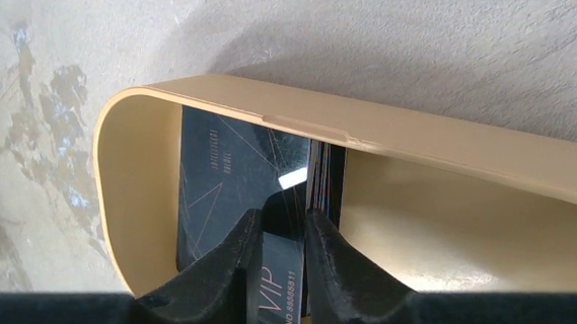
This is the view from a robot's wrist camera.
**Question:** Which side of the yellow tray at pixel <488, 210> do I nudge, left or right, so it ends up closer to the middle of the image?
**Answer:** Right.

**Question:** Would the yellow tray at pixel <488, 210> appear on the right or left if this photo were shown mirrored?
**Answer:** Left.

